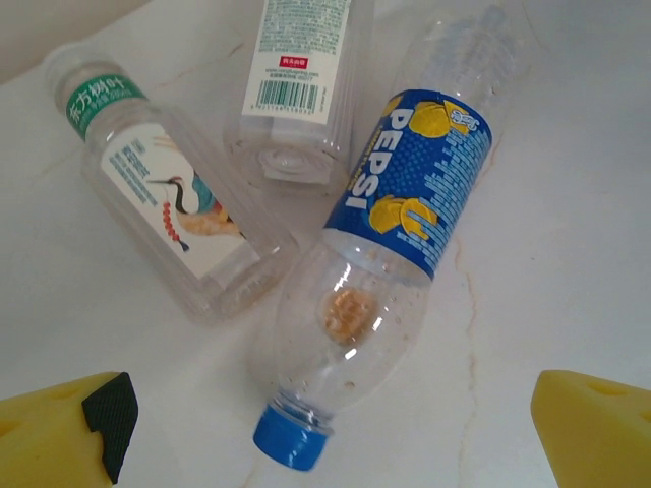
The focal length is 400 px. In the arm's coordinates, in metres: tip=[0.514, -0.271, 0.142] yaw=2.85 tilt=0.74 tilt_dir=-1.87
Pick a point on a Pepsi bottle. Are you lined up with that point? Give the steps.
Pepsi bottle: at (407, 203)
Where the gripper would land if it went straight down: (332, 379)
Offset right in the image ≈ 0.032 m
Offset up in the image ≈ 0.069 m
Image right, in the arm's axes = (cos(yaw), sin(yaw)) = (cos(2.85), sin(2.85)) = (-0.958, 0.287)
Image up, in the arm's axes = (-sin(yaw), cos(yaw)) = (-0.287, -0.958)
Move = offset right × image right + offset up × image up = 0.032 × (-0.958, 0.287) + 0.069 × (-0.287, -0.958) = (-0.050, -0.057) m
New position = tip + move = (0.514, -0.271) + (-0.050, -0.057) = (0.464, -0.328) m
Length of the move = √((-0.050)² + (-0.057)²) = 0.076 m
Lined up (within 0.02 m)? 0.076 ≥ 0.02, so no
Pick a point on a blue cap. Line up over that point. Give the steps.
Blue cap: at (292, 438)
Where the gripper would land if it went straight down: (332, 379)
Offset right in the image ≈ -0.016 m
Offset up in the image ≈ -0.023 m
Image right, in the arm's axes = (cos(yaw), sin(yaw)) = (cos(2.85), sin(2.85)) = (-0.958, 0.287)
Image up, in the arm's axes = (-sin(yaw), cos(yaw)) = (-0.287, -0.958)
Move = offset right × image right + offset up × image up = -0.016 × (-0.958, 0.287) + (-0.023) × (-0.287, -0.958) = (0.022, 0.017) m
New position = tip + move = (0.514, -0.271) + (0.022, 0.017) = (0.536, -0.254) m
Length of the move = √(0.022² + 0.017²) = 0.028 m
Lined up before moving (within 0.02 m)? 0.028 ≥ 0.02, so no
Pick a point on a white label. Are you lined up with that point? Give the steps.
White label: at (300, 82)
Where the gripper would land if it went straight down: (332, 379)
Offset right in the image ≈ -0.012 m
Offset up in the image ≈ 0.123 m
Image right, in the arm's axes = (cos(yaw), sin(yaw)) = (cos(2.85), sin(2.85)) = (-0.958, 0.287)
Image up, in the arm's axes = (-sin(yaw), cos(yaw)) = (-0.287, -0.958)
Move = offset right × image right + offset up × image up = -0.012 × (-0.958, 0.287) + 0.123 × (-0.287, -0.958) = (-0.024, -0.121) m
New position = tip + move = (0.514, -0.271) + (-0.024, -0.121) = (0.490, -0.392) m
Length of the move = √((-0.024)² + (-0.121)²) = 0.123 m
Lined up (within 0.02 m)? 0.123 ≥ 0.02, so no
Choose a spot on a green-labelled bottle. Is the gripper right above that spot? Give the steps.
Green-labelled bottle: at (164, 194)
Where the gripper would land if it went straight down: (332, 379)
Offset right in the image ≈ -0.071 m
Offset up in the image ≈ 0.075 m
Image right, in the arm's axes = (cos(yaw), sin(yaw)) = (cos(2.85), sin(2.85)) = (-0.958, 0.287)
Image up, in the arm's axes = (-sin(yaw), cos(yaw)) = (-0.287, -0.958)
Move = offset right × image right + offset up × image up = -0.071 × (-0.958, 0.287) + 0.075 × (-0.287, -0.958) = (0.046, -0.092) m
New position = tip + move = (0.514, -0.271) + (0.046, -0.092) = (0.560, -0.363) m
Length of the move = √(0.046² + (-0.092)²) = 0.103 m
Lined up (within 0.02 m)? 0.103 ≥ 0.02, so no
